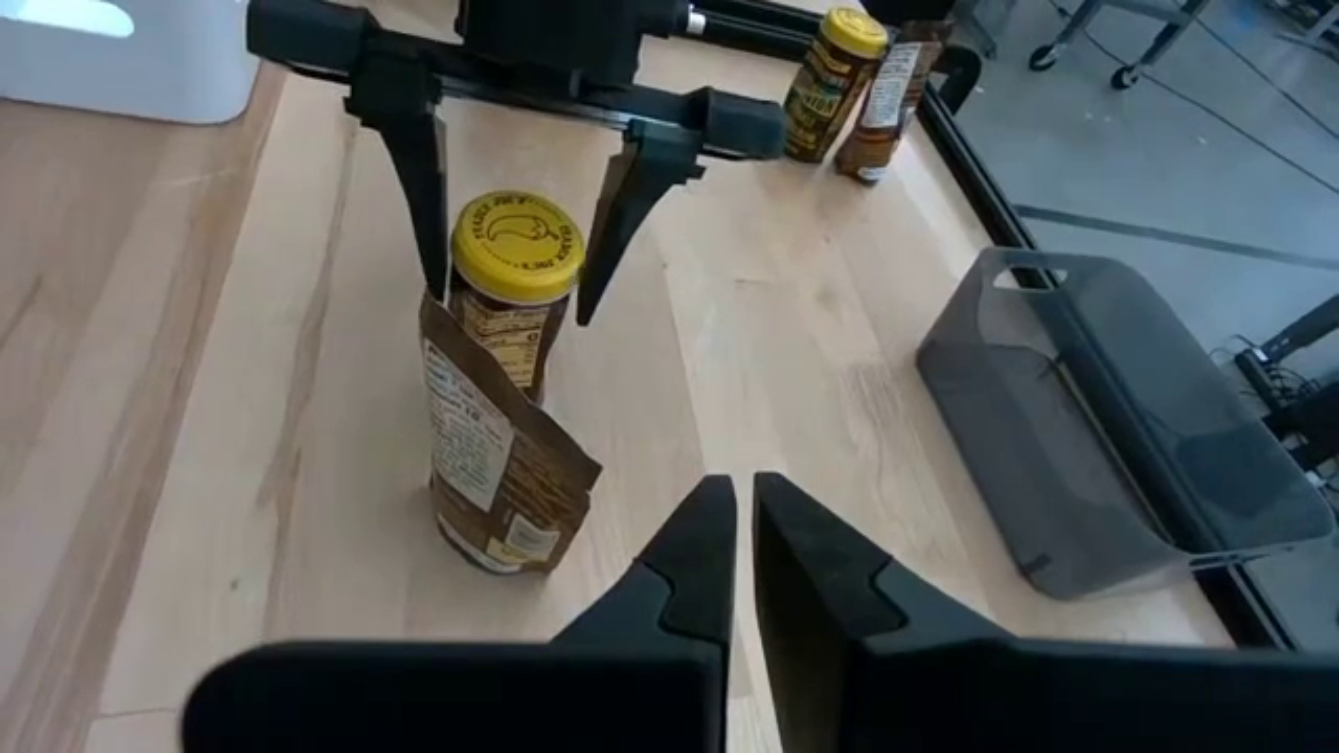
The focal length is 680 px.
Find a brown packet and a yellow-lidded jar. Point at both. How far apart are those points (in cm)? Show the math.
Brown packet: pixel (513, 469), depth ~ 23.1 cm
Yellow-lidded jar: pixel (517, 247), depth ~ 25.1 cm
Offset in the image plane ~ 8.0 cm
Depth offset = 25.1 - 23.1 = 2.0 cm
Total distance = sqrt(offset in the image plane**2 + depth offset**2) = sqrt(8.0**2 + 2.0**2) = 8.2 cm
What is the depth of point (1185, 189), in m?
2.940
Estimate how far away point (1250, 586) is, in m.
0.386
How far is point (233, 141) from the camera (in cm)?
38.6
